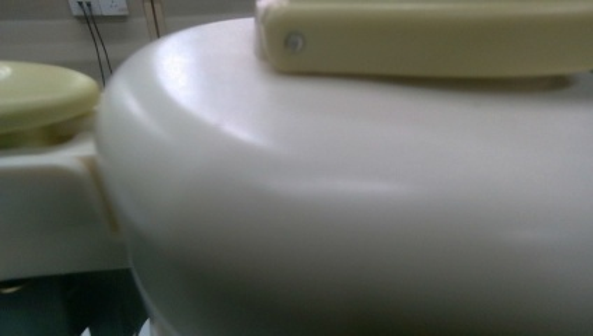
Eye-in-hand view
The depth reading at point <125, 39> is 45 in.
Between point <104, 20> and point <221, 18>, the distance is 18 in.
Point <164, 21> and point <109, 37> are 8 in apart.
